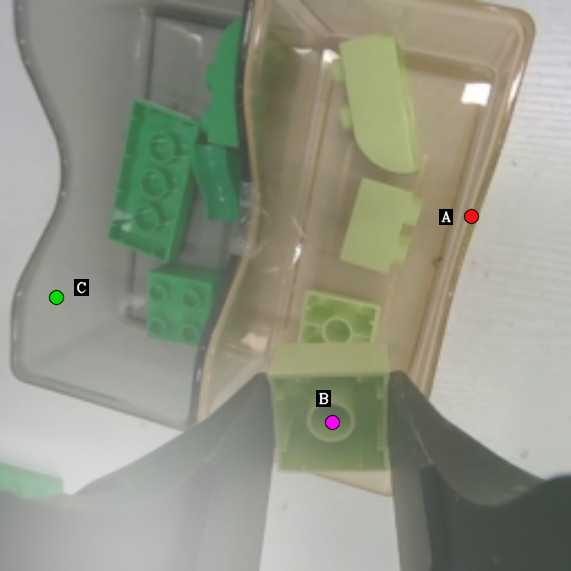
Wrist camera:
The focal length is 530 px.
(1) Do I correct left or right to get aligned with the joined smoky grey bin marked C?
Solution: My answer: left.
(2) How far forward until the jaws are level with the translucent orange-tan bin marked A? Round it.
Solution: Looks like 4 in.
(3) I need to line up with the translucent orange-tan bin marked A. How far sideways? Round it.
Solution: Something like 2 in to the right.
